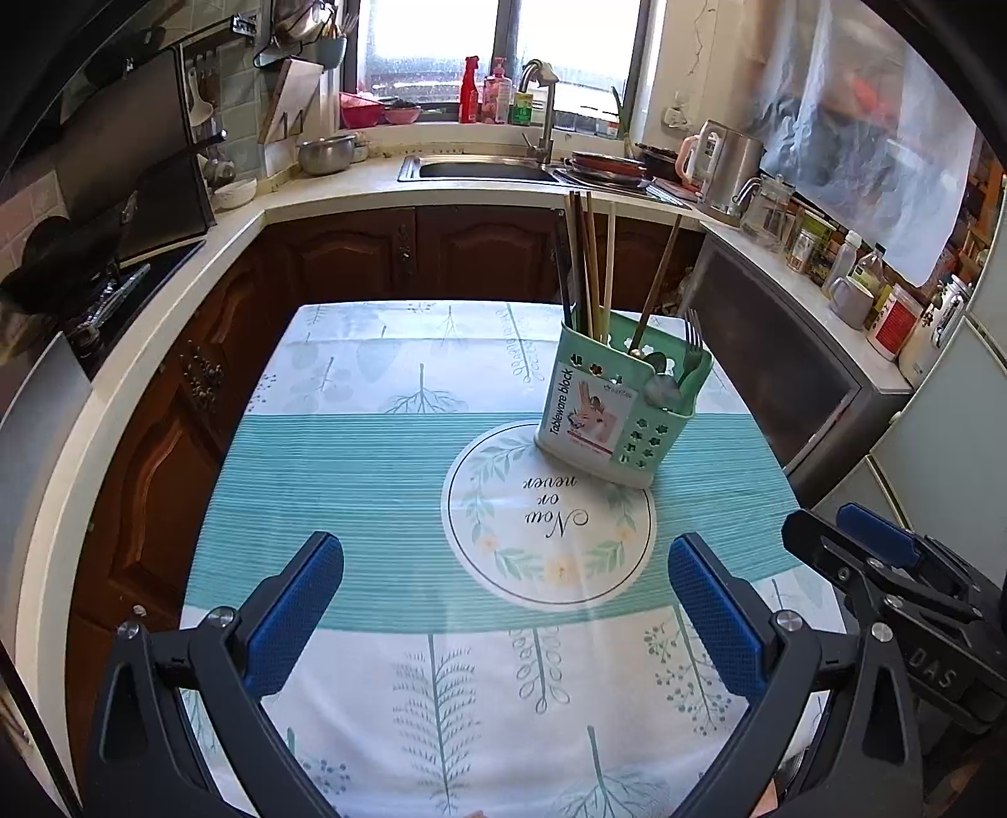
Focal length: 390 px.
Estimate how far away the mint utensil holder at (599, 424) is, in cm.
34.9
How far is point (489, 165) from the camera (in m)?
1.05
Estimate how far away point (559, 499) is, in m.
0.37
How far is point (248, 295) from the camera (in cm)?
66.4
